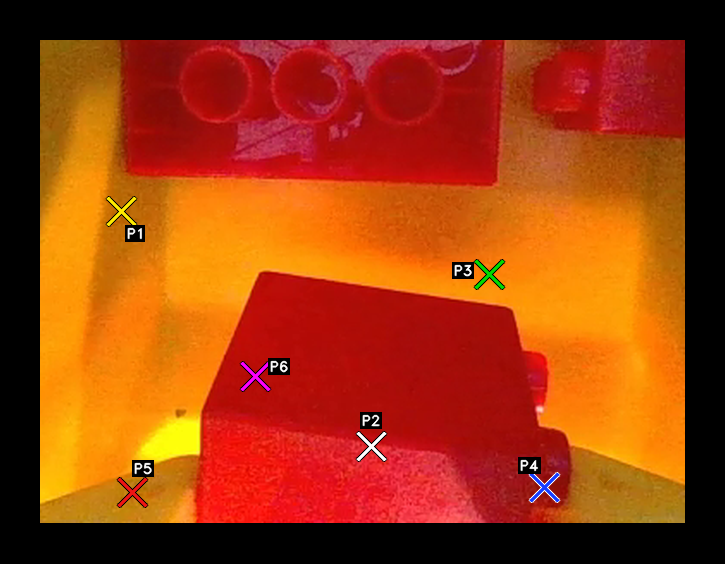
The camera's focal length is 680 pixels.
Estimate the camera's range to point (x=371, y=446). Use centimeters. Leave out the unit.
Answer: 7.6
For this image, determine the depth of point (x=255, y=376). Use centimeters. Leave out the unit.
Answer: 8.3
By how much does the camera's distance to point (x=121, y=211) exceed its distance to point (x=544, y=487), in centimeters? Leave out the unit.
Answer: 3.9
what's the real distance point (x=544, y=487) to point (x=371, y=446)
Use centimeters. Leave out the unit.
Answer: 2.3
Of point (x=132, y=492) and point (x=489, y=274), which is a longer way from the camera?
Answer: point (x=489, y=274)
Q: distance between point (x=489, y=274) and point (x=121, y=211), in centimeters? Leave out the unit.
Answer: 7.2
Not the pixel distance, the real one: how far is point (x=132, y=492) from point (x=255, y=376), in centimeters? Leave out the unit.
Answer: 1.9
